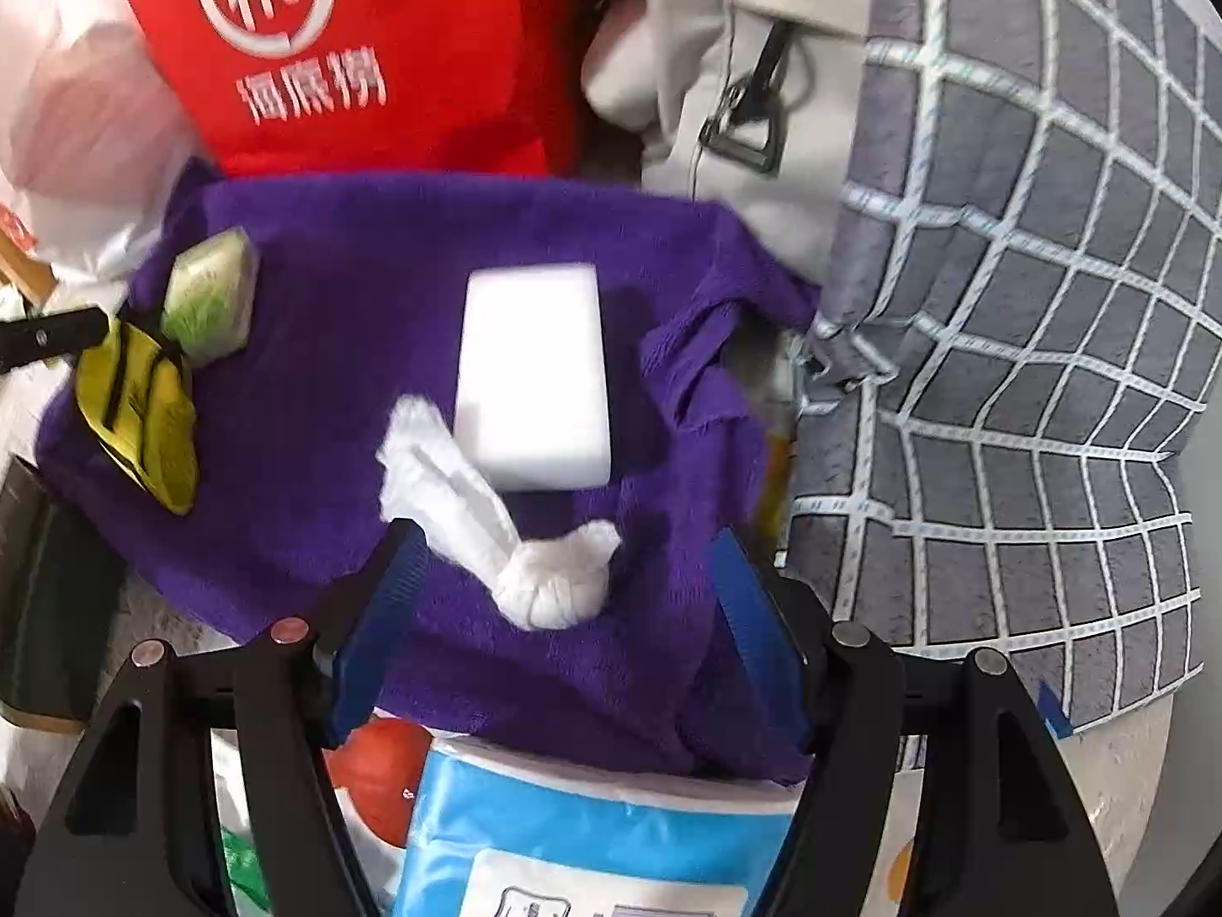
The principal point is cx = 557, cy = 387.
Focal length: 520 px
Q: Tell me the coordinates of the green packet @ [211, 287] in the camera's frame of reference, where the axes are x right, y up, z forward, in cm.
A: (-19.0, 5.6, 22.3)
Q: Determine the vector, in cm, from the camera's origin to the white tissue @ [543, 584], with components along x right, y up, z forward.
A: (-0.8, -5.5, 14.2)
